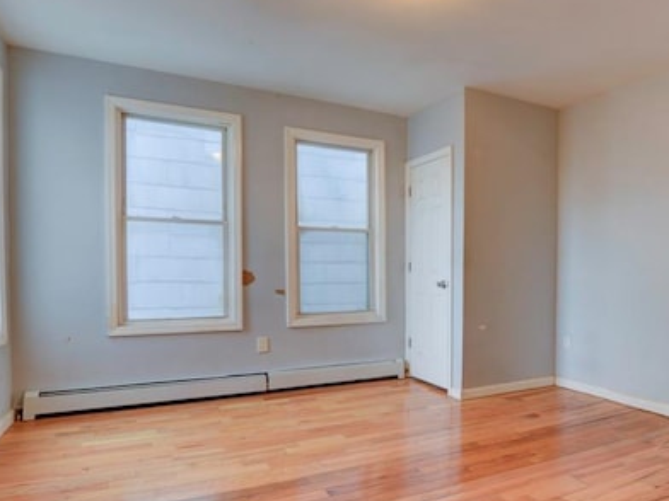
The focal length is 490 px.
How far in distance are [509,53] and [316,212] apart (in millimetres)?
2090

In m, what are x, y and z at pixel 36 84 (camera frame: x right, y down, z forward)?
(-2.02, -1.15, 3.67)

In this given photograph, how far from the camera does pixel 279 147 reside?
4260 millimetres

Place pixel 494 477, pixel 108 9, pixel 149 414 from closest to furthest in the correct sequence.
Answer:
pixel 494 477, pixel 108 9, pixel 149 414

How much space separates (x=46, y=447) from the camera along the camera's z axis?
120 inches

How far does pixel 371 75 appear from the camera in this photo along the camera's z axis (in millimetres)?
3721

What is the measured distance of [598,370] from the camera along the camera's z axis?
3759mm

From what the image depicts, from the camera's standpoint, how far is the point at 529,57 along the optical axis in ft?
10.5

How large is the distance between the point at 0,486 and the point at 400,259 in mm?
3224

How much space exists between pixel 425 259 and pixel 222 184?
6.06 feet

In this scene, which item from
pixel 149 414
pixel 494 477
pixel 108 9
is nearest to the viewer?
pixel 494 477

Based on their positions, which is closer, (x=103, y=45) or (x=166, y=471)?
(x=166, y=471)

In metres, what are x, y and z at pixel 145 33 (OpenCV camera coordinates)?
(-1.16, -1.37, 3.26)

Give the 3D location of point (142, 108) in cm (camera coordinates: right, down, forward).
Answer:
(-141, -107, 389)

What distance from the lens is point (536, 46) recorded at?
3.05m

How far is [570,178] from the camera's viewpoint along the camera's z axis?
4067mm

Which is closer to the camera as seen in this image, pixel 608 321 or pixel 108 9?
pixel 108 9

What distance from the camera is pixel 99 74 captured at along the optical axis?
3.79 meters

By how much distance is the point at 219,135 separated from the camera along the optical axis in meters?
4.18

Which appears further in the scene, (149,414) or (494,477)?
(149,414)

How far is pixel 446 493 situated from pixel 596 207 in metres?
2.77

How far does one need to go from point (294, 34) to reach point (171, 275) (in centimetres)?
207

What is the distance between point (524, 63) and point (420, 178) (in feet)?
4.54
